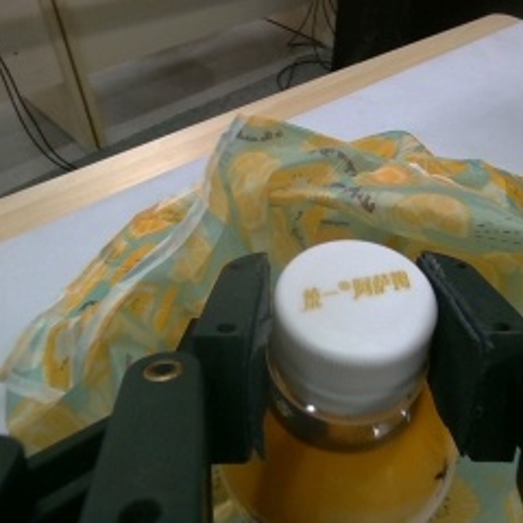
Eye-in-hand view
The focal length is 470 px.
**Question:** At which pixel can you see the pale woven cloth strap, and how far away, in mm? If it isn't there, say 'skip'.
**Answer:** skip

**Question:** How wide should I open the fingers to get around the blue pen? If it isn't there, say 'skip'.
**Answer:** skip

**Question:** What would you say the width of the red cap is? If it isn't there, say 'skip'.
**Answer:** skip

